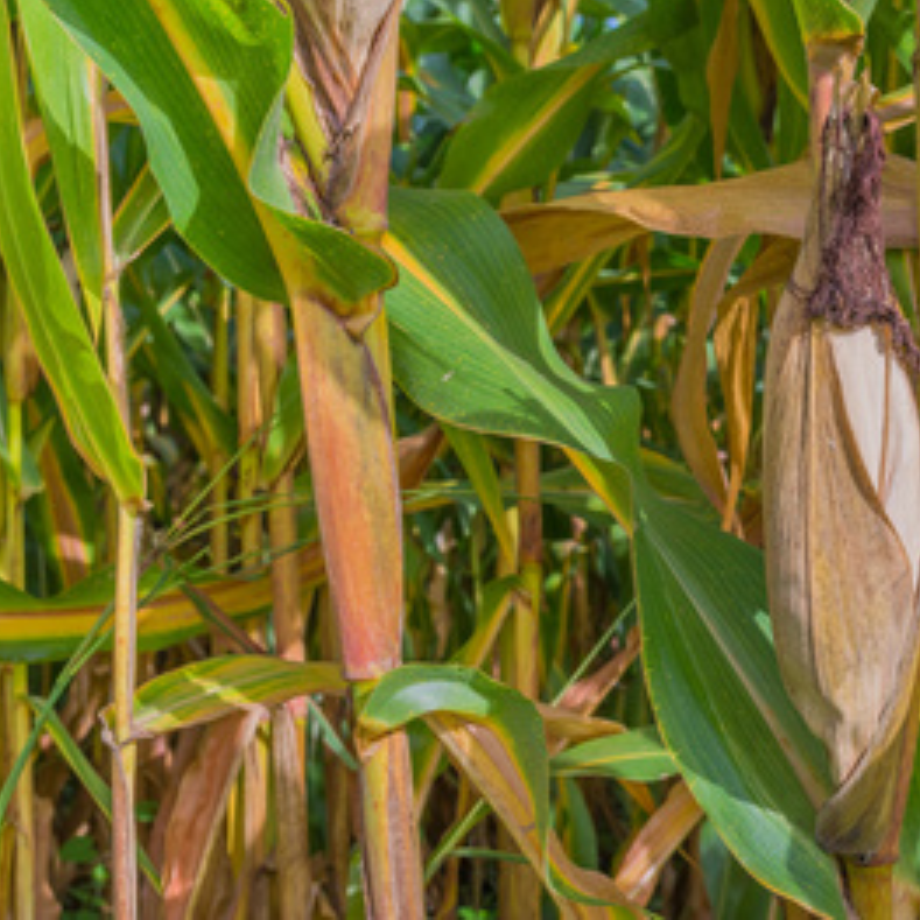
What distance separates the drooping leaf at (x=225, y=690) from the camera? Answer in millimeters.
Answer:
952 mm
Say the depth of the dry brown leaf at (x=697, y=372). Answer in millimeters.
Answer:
1060 mm
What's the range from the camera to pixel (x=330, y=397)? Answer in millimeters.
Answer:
836 mm
